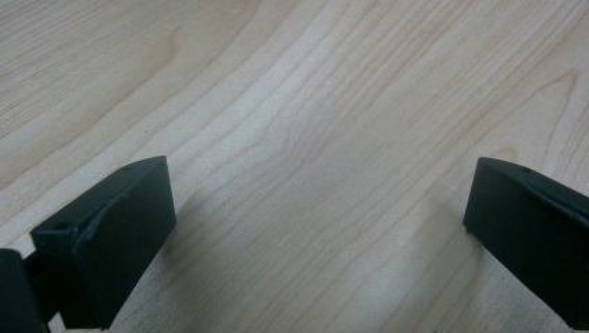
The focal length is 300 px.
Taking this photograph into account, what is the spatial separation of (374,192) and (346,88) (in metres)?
0.046

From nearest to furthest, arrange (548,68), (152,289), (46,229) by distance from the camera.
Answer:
(46,229) → (152,289) → (548,68)

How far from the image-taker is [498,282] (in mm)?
104

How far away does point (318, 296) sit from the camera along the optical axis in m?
0.102

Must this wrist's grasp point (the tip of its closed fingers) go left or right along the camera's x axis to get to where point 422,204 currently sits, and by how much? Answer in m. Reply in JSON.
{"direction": "right", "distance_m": 0.038}

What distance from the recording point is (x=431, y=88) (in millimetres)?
129

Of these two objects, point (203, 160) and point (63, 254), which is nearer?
point (63, 254)

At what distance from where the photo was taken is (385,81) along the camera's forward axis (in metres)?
0.130

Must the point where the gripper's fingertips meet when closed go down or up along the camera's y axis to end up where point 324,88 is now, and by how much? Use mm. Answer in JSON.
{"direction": "up", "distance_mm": 35}

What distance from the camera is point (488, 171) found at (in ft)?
0.265

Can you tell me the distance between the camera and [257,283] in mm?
102

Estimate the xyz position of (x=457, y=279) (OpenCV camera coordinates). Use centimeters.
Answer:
(5.6, 3.9, 10.4)

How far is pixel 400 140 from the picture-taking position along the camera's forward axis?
121 millimetres

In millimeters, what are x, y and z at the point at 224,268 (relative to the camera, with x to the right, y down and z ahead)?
(-24, 35, 104)

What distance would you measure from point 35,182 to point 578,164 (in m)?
0.211

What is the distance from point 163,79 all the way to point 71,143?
4.4cm

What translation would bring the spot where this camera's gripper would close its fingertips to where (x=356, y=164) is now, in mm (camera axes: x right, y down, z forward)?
(14, -3, 5)

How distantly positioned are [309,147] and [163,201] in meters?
0.058

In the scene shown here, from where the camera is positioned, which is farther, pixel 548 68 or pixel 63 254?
pixel 548 68

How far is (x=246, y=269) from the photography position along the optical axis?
104mm

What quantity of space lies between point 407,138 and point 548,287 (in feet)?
0.221

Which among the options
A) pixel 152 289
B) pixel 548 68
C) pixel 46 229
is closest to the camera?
pixel 46 229

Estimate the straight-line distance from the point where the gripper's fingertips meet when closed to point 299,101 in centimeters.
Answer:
3.3

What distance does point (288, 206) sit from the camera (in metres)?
0.111

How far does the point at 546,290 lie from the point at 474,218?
0.025 m

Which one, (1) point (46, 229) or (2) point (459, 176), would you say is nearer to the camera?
(1) point (46, 229)

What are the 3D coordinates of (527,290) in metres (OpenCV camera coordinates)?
(0.076, 0.041, 0.098)
